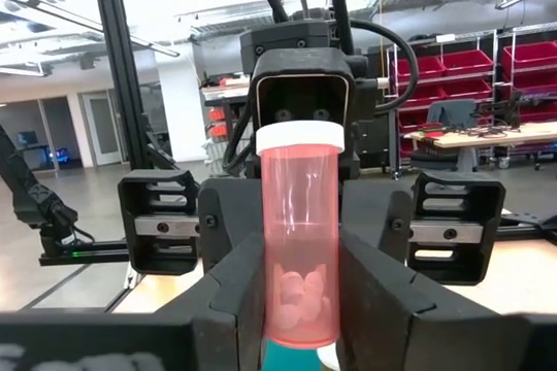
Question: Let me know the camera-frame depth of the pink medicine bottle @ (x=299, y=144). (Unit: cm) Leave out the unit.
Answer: 9.4

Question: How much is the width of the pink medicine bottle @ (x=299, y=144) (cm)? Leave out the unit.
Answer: 2.1

